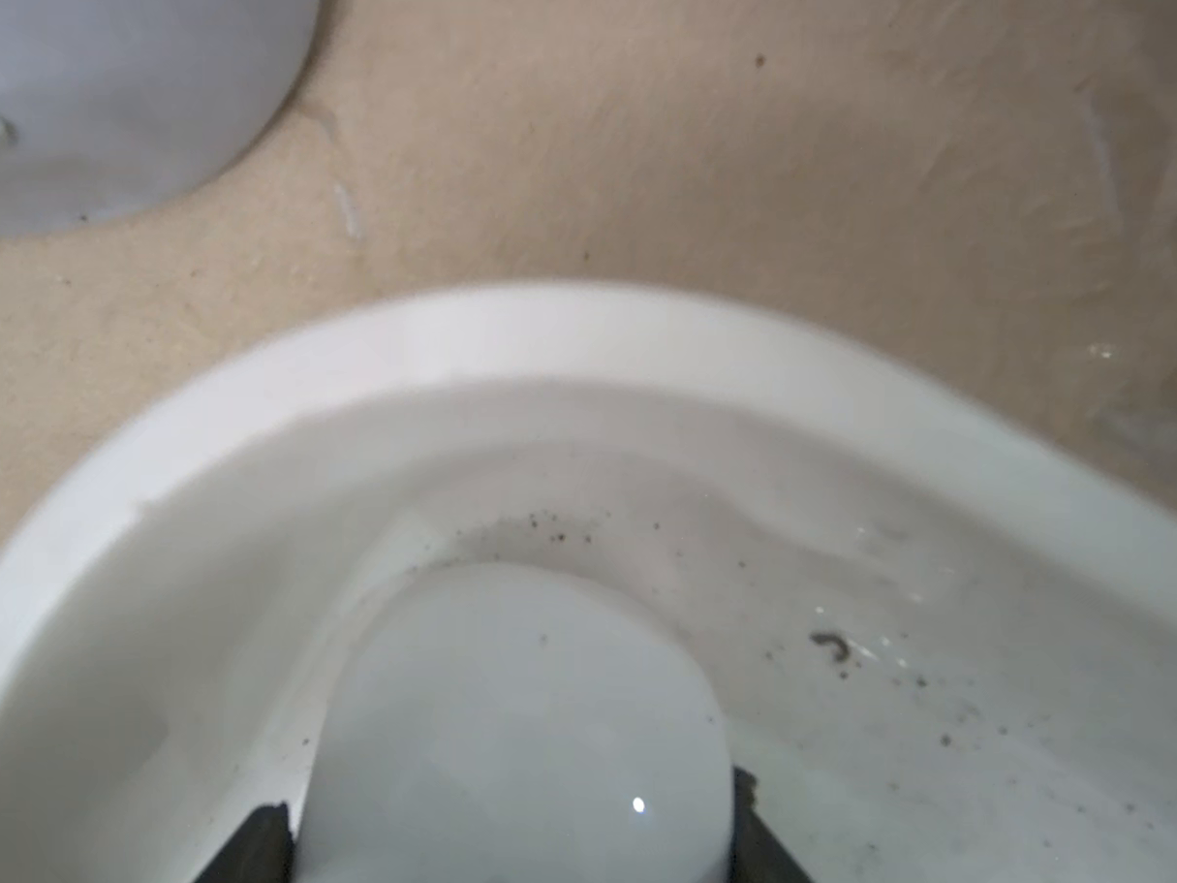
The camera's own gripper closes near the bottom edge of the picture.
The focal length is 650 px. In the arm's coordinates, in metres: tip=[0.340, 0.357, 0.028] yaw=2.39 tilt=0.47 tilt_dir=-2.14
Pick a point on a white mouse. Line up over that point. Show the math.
White mouse: at (515, 828)
Spot straight below the gripper: (506, 850)
Offset right in the image ≈ 0.003 m
Offset up in the image ≈ 0.014 m
Image right, in the arm's axes = (cos(yaw), sin(yaw)) = (cos(2.39), sin(2.39)) = (-0.731, 0.683)
Image up, in the arm's axes = (-sin(yaw), cos(yaw)) = (-0.683, -0.731)
Move = offset right × image right + offset up × image up = 0.003 × (-0.731, 0.683) + 0.014 × (-0.683, -0.731) = (-0.012, -0.008) m
Target = tip + move = (0.340, 0.357) + (-0.012, -0.008) = (0.328, 0.349) m
Length of the move = √((-0.012)² + (-0.008)²) = 0.014 m
Lined up already (within 0.02 m)? 0.014 < 0.02, so yes
